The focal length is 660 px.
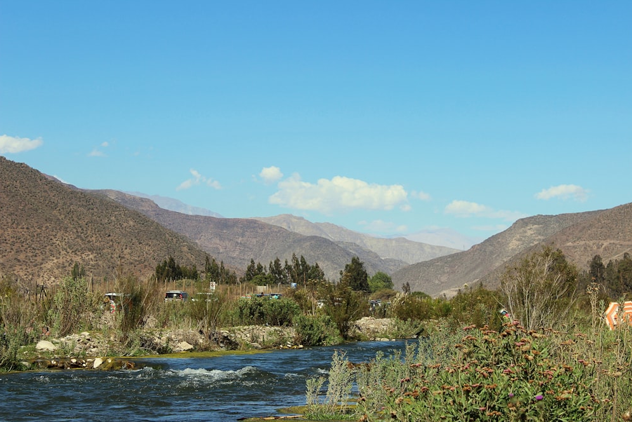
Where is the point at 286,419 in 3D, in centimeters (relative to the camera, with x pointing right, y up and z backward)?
(-56, -396, -1254)

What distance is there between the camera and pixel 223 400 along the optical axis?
51.8ft

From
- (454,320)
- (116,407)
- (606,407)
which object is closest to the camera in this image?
(606,407)

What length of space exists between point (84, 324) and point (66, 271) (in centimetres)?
5394

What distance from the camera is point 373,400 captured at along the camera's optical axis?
10.1 meters

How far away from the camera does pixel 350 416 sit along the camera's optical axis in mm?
12334

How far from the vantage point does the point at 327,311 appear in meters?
37.8

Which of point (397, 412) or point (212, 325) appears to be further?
point (212, 325)

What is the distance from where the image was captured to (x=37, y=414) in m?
13.7

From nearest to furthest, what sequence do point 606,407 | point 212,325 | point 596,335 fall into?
point 606,407 < point 596,335 < point 212,325

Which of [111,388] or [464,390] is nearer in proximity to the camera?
[464,390]

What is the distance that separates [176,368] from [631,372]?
49.8 ft

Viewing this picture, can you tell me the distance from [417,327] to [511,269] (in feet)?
59.0

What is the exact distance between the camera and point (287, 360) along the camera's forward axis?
81.1 feet

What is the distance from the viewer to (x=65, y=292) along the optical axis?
2563cm

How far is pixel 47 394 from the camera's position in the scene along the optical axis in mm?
15929

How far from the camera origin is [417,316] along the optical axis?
45909 mm

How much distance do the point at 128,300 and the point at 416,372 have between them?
16949mm

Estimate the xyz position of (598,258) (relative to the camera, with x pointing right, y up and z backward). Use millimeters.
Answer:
(33222, -5576, -77654)

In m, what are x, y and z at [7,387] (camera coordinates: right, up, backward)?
(-7.81, -4.46, -16.69)

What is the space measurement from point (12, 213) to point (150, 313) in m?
60.3

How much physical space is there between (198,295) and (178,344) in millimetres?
3641

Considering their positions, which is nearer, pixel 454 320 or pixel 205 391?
pixel 205 391
